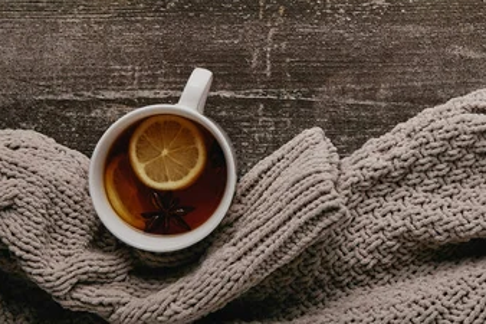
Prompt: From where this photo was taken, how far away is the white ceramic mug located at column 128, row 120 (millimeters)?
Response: 805 millimeters

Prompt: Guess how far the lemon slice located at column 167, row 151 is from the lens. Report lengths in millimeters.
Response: 813 millimeters

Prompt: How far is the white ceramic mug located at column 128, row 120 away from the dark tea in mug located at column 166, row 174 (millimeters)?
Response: 41 millimeters

